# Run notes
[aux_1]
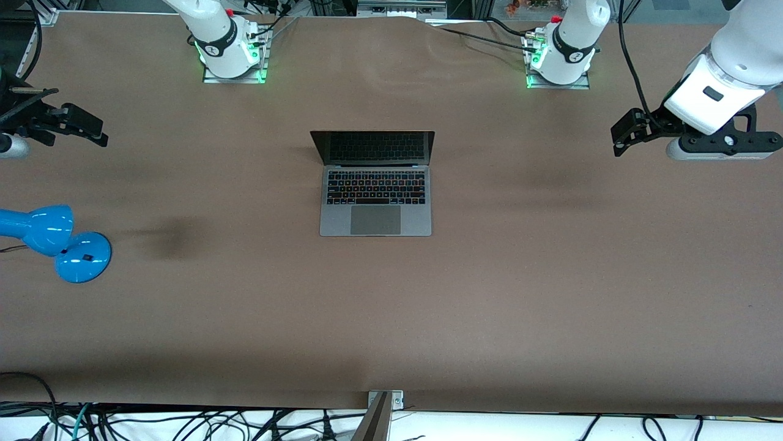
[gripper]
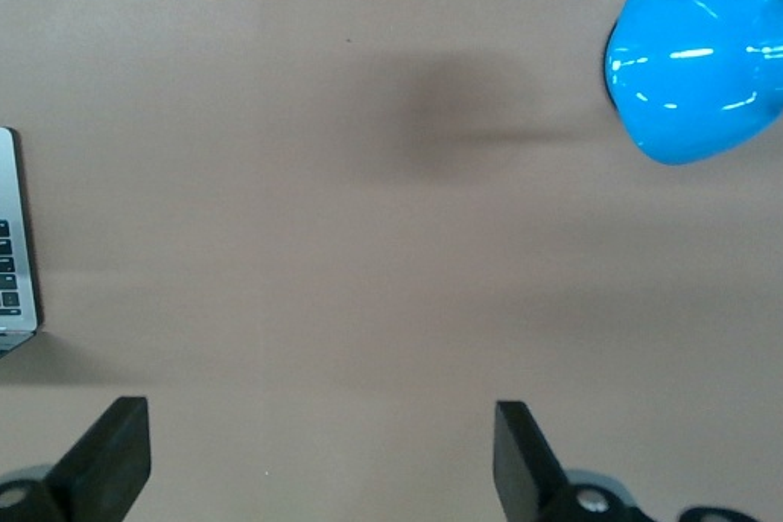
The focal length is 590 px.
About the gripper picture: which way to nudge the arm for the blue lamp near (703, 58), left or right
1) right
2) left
1
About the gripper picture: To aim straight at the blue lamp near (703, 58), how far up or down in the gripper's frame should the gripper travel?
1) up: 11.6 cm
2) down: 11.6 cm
1
